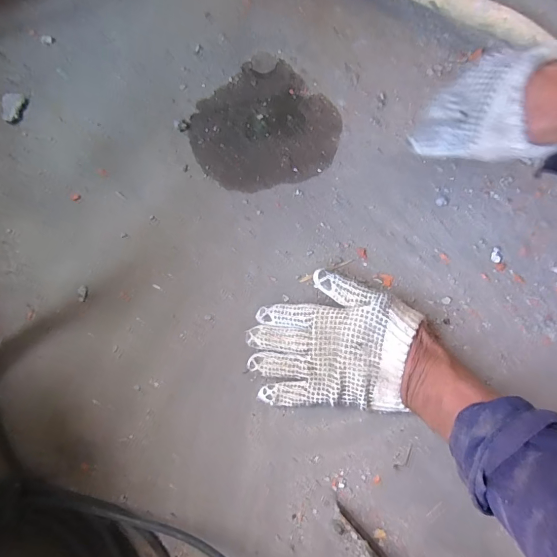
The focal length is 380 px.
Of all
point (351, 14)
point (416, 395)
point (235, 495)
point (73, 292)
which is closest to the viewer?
point (416, 395)

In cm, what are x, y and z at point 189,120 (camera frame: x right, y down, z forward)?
(-10.0, -17.8, 42.9)

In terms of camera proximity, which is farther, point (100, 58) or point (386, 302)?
point (100, 58)

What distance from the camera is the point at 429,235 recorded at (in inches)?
15.50

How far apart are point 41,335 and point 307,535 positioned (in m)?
0.330

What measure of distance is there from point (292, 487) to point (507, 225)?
345mm

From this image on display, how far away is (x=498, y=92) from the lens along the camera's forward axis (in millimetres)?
273

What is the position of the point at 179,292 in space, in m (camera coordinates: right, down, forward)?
(-0.103, 0.015, 0.396)

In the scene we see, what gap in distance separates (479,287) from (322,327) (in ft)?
0.564

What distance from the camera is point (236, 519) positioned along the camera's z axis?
356 millimetres

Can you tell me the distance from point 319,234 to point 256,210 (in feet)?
0.240

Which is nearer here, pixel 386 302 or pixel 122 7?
pixel 386 302

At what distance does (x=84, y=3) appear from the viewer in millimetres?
466

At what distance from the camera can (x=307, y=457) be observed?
1.191 ft

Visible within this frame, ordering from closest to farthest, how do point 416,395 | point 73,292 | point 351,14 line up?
point 416,395
point 73,292
point 351,14

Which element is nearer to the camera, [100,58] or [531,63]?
[531,63]

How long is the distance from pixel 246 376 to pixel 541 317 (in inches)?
11.99

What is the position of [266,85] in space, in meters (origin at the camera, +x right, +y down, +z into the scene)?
(-0.014, -0.221, 0.433)

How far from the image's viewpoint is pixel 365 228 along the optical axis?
15.68 inches

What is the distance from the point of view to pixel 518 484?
0.229 meters

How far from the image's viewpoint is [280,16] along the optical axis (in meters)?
0.448

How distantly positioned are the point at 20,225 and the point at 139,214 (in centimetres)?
13.0

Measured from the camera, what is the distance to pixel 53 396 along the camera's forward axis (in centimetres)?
38.3
